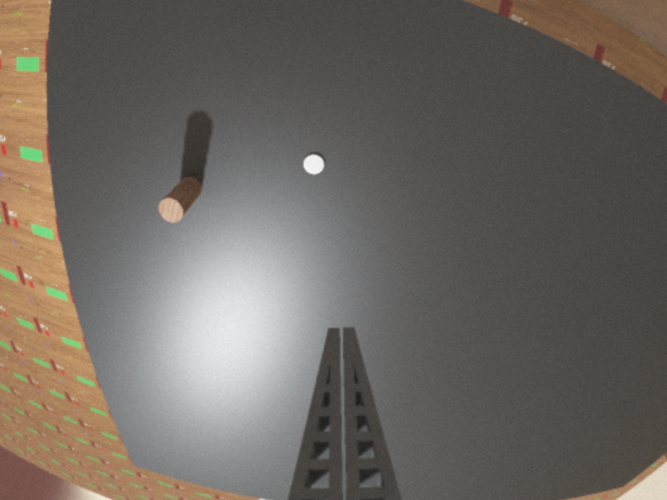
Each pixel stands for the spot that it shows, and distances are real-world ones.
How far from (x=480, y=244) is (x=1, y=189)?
178.4 centimetres

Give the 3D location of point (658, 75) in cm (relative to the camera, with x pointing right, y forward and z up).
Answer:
(109.8, 85.3, 57.1)

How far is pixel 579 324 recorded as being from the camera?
45.5 centimetres

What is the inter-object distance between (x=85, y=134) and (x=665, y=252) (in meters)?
0.738

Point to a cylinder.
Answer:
(180, 199)

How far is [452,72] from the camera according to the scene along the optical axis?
0.298m

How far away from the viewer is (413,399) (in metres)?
0.540

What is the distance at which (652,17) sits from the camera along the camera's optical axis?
588 mm

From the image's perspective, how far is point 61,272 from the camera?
1399 mm

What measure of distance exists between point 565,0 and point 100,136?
46.37 inches

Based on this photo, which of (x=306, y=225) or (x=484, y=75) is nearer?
(x=484, y=75)

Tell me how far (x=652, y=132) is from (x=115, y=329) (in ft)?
2.438

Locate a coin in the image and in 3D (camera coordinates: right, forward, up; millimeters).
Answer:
(314,163), at (-18, 349, 80)

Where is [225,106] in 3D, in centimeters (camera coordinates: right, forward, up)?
(-9.9, 32.3, 13.0)

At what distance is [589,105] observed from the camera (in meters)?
0.300

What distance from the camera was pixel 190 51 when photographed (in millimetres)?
295

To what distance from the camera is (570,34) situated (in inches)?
33.06

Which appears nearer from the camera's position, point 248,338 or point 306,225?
point 306,225
